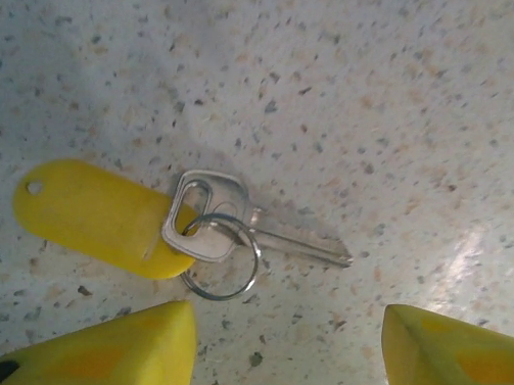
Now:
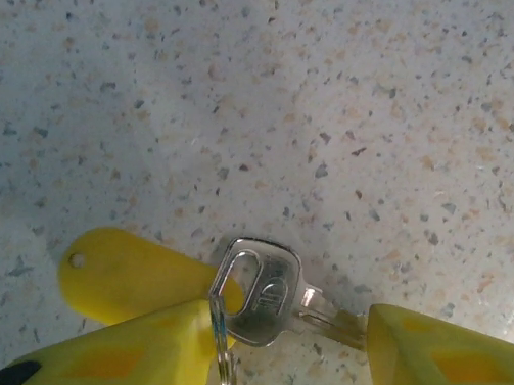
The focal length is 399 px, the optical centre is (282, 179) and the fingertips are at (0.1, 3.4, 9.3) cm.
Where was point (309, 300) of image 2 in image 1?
[257, 219]
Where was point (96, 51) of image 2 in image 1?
out of view
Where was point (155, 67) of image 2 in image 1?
[112, 5]
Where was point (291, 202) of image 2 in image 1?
[243, 134]
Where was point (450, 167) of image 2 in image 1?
[385, 107]
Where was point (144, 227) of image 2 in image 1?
[103, 155]
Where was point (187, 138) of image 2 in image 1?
[144, 73]
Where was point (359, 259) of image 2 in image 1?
[303, 186]
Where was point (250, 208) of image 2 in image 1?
[205, 139]
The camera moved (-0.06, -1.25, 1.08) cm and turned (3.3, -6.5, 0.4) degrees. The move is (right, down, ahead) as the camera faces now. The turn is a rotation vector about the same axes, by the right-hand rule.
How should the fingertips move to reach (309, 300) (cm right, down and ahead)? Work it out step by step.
Match in image 1: (257, 219)
Lens distortion: small
With the camera's turn undone = (257, 219) rotated by (-3.3, 6.5, -0.4) degrees = (303, 242)
Parallax in y = 242 - 300 = -58 px
Pixels from centre = 242 - 179 = 63 px
Depth = (focal length * move down - pixels from centre * move ahead) / parallax = (399 * (-1.25) - 63 * 1.08) / (-58) = (-498.75 - 68.04) / (-58) = -566.79 / (-58) = 9.8 cm
Right of the camera = (x - centre x) * depth / focal length = (309 - 282) * 9.8 / 399 = 0.7 cm
Down from the camera = (y - centre y) * depth / focal length = (300 - 179) * 9.8 / 399 = 3.0 cm
Offset = (right, down, depth) - fingertips = (0.7, 3.0, 9.8) - (0.1, 3.4, 9.3) = (0.6, -0.4, 0.5) cm
Between the fingers? maybe
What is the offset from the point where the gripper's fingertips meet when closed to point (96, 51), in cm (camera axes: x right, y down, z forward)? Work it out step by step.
Match in image 1: out of view, so can't triangulate
Depth: about 11.5 cm
Right of the camera = (x - centre x) * depth / focal length = (96 - 282) * 11.5 / 399 = -5.4 cm
Down from the camera = (y - centre y) * depth / focal length = (51 - 179) * 11.5 / 399 = -3.7 cm
Offset = (right, down, depth) - fingertips = (-5.4, -3.7, 11.5) - (0.1, 3.4, 9.3) = (-5.5, -7.1, 2.2) cm
Between the fingers? no
